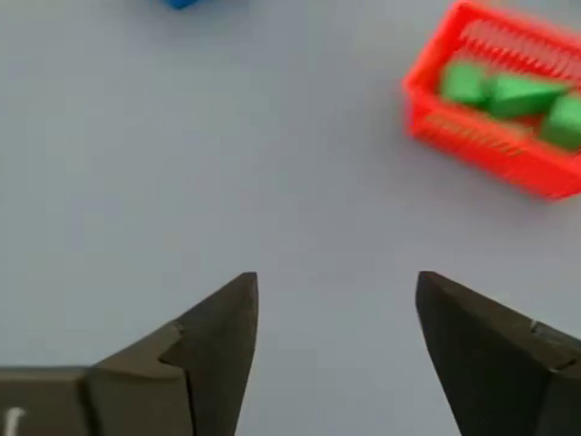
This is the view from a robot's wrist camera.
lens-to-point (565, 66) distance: 11 in
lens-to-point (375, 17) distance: 15 in
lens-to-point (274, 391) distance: 9 in
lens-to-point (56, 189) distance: 12 in
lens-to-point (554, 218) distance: 11 in
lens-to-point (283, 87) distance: 13 in
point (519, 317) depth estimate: 3 in
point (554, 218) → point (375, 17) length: 10 in
